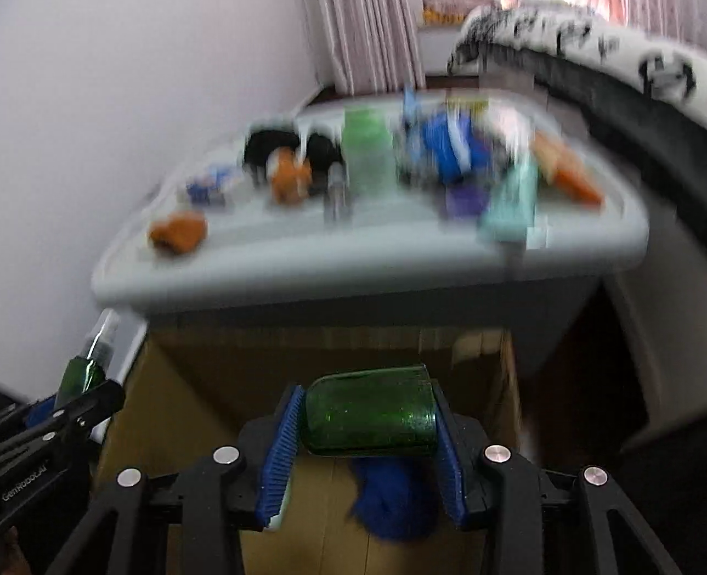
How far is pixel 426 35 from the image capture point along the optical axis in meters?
1.692

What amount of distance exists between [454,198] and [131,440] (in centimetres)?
38.8

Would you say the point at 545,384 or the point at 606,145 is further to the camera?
the point at 545,384

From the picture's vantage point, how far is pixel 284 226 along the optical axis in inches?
12.53

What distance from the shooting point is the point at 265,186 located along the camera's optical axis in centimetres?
39.2

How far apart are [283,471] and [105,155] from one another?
2.460 ft

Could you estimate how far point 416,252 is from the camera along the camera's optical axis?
0.251 metres

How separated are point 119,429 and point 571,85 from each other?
77.4cm

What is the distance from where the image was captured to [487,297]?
0.973 ft

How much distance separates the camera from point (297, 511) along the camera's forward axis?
420mm

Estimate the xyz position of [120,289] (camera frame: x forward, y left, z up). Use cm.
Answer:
(30.3, 25.3, 0.1)

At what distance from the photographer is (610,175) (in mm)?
285

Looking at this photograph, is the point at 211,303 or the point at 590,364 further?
the point at 590,364

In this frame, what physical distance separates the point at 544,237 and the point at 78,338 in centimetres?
72.4

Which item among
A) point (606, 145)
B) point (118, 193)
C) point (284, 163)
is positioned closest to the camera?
point (284, 163)

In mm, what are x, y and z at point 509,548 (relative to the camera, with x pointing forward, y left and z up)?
(42, -28, -47)

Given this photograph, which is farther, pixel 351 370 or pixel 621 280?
pixel 621 280

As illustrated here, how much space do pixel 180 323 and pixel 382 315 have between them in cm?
23.6

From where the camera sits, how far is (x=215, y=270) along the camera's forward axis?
28.1cm

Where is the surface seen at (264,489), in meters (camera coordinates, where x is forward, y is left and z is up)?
(0.066, 0.021, -0.047)

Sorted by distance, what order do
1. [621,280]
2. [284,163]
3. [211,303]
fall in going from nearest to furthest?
[211,303]
[284,163]
[621,280]

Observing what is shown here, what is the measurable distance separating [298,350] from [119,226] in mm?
581

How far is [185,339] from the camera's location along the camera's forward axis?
1.015ft
